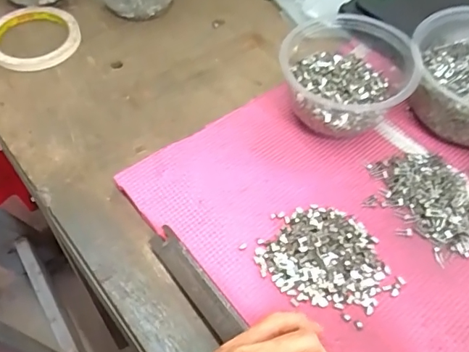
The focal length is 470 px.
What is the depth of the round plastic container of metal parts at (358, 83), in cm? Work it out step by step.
Edge pixels: (281, 70), (421, 70)
Physical size ≈ 12.6 cm
Size in the image = 421 - 281 = 140 px
Depth = focal length * physical size / size in the image = 470 * 12.6 / 140 = 42.3 cm
